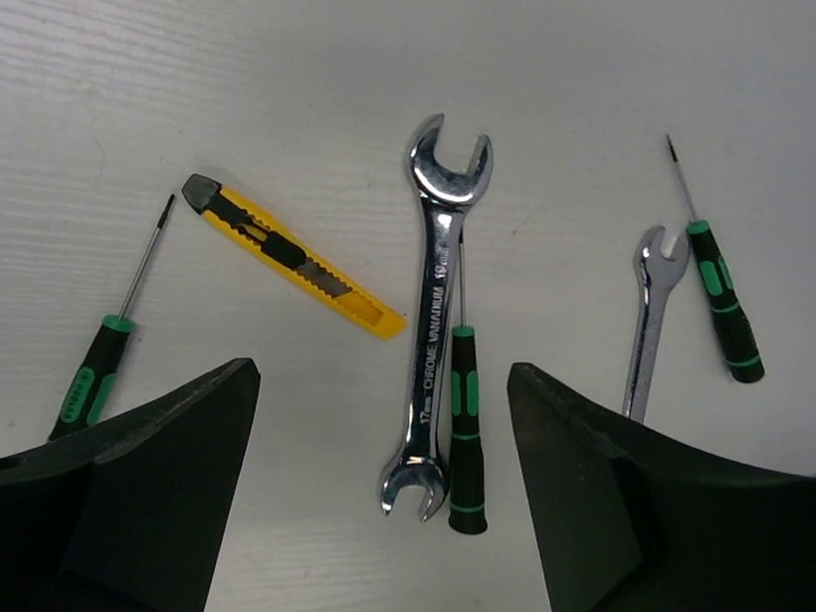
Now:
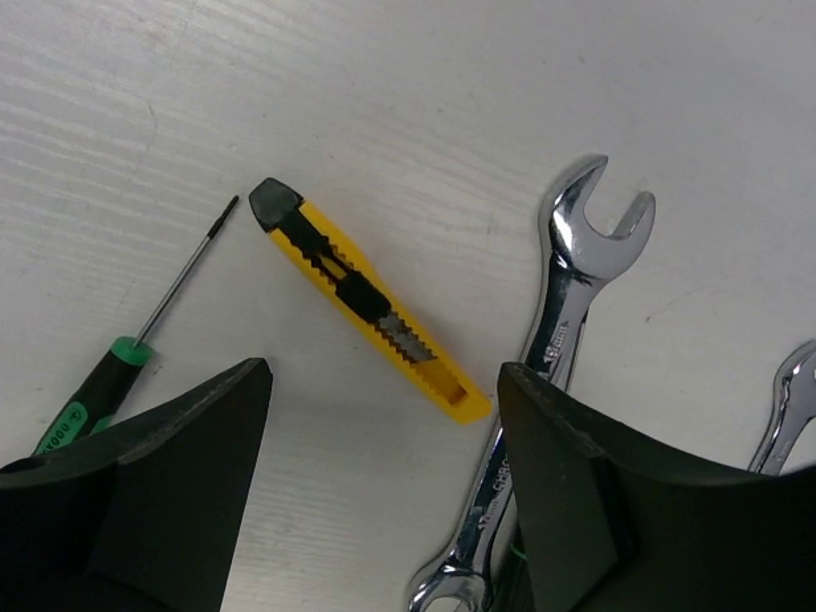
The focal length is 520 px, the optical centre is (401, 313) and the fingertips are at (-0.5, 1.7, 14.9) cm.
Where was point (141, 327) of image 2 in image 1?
[121, 306]
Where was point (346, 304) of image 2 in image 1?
[271, 257]
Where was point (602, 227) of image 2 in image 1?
[456, 167]
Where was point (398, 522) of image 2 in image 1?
[356, 429]
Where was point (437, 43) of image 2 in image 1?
[296, 58]
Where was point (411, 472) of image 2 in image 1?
[356, 386]
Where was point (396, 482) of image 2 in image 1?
[346, 396]
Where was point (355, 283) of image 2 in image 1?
[275, 241]
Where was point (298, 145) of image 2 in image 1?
[210, 148]
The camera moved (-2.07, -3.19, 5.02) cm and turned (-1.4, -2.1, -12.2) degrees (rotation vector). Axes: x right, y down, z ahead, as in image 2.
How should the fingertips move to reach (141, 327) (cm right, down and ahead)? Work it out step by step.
In image 1: (121, 306)
Lens distortion: small
Without the rotation = (121, 306) rotated by (1.4, 2.1, 12.2) degrees = (153, 238)
Disparity in y = 238 - 327 = -89 px
Pixels from centre = 238 - 313 = -75 px
Depth = (focal length * move down - pixels from centre * move ahead) / disparity = (520 * (-3.19) - (-75) * 5.02) / (-89) = (-1658.8 - (-376.5)) / (-89) = -1282.3 / (-89) = 14.4 cm
Right of the camera = (x - centre x) * depth / focal length = (141 - 401) * 14.4 / 520 = -7.2 cm
Down from the camera = (y - centre y) * depth / focal length = (327 - 313) * 14.4 / 520 = 0.4 cm
From the fingertips = (right, down, depth) - fingertips = (-7.2, 0.4, 14.4) - (-0.5, 1.7, 14.9) = (-6.7, -1.3, -0.5) cm
Would the fingertips close on that exact spot? no
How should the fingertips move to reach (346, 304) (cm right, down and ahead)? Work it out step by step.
In image 1: (271, 257)
Lens distortion: small
Without the rotation = (271, 257) rotated by (1.4, 2.1, 12.2) degrees = (307, 221)
Disparity in y = 221 - 304 = -83 px
Pixels from centre = 221 - 313 = -92 px
Depth = (focal length * move down - pixels from centre * move ahead) / disparity = (520 * (-3.19) - (-92) * 5.02) / (-83) = (-1658.8 - (-461.84)) / (-83) = -1196.96 / (-83) = 14.4 cm
Right of the camera = (x - centre x) * depth / focal length = (346 - 401) * 14.4 / 520 = -1.5 cm
Down from the camera = (y - centre y) * depth / focal length = (304 - 313) * 14.4 / 520 = -0.2 cm
From the fingertips = (right, down, depth) - fingertips = (-1.5, -0.2, 14.4) - (-0.5, 1.7, 14.9) = (-1.0, -1.9, -0.5) cm
Would the fingertips close on that exact spot? maybe
